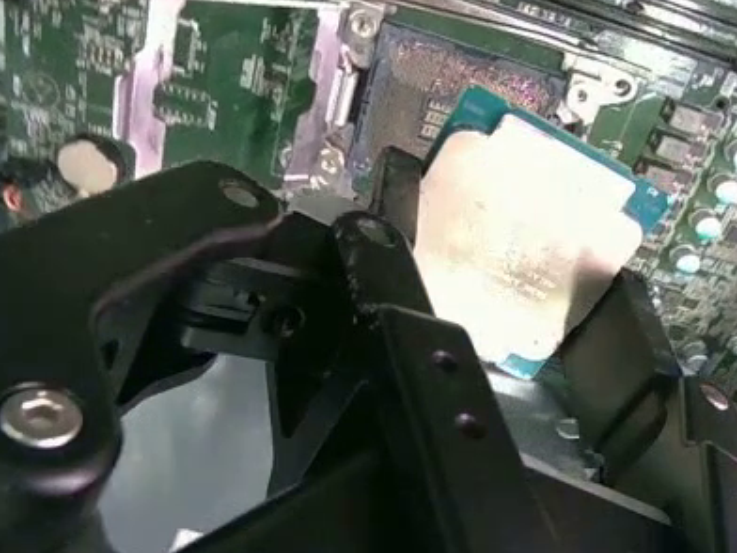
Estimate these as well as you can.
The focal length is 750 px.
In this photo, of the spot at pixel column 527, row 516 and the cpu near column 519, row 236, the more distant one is the cpu near column 519, row 236.
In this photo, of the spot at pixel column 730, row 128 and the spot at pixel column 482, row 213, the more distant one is the spot at pixel column 730, row 128.
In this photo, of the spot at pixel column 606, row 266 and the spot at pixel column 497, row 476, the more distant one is the spot at pixel column 606, row 266.
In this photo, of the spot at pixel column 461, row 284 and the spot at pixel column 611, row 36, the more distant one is the spot at pixel column 611, row 36.
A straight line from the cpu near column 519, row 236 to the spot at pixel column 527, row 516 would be 8.2 cm long.
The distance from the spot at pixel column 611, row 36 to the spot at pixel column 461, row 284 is 11.7 cm.
